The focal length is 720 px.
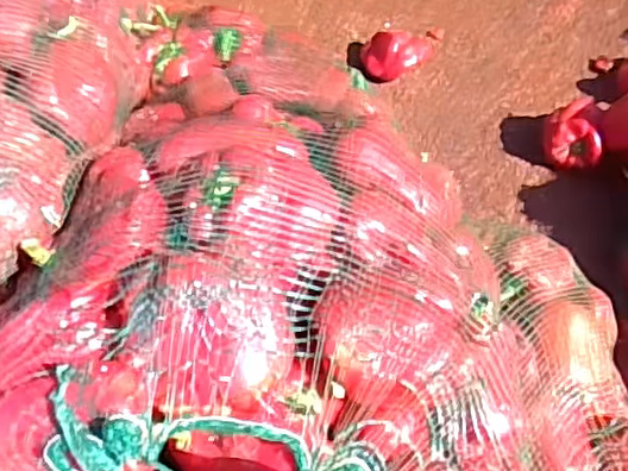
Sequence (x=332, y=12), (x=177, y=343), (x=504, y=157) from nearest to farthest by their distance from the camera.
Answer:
(x=177, y=343) < (x=504, y=157) < (x=332, y=12)

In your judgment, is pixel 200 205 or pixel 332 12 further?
pixel 332 12

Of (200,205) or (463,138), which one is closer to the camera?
(200,205)

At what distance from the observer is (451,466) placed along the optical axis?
49.7cm

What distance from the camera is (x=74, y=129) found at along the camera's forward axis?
0.606 metres

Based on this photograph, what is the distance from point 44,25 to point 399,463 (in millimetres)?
471

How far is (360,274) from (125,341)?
0.172 metres

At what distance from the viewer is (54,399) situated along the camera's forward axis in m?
0.469

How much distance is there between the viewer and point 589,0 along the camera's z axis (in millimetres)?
1323

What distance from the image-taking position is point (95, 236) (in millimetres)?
529

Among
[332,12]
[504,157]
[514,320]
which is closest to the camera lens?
[514,320]

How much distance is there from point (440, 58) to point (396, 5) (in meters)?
0.171

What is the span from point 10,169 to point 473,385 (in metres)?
0.379

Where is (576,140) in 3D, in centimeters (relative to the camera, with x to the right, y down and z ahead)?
(40.5, -14.6, 109.0)

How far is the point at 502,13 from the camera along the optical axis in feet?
4.401

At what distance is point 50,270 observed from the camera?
1.767 feet

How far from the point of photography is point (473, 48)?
51.15 inches

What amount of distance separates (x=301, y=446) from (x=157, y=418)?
0.097 meters

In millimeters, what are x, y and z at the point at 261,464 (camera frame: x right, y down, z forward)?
(-36, 158, 495)

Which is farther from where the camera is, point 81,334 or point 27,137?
point 27,137

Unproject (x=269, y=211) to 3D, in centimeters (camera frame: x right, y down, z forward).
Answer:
(-3.4, -1.8, 54.2)

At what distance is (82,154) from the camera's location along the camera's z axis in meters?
0.626

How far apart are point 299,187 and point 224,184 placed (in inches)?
2.31
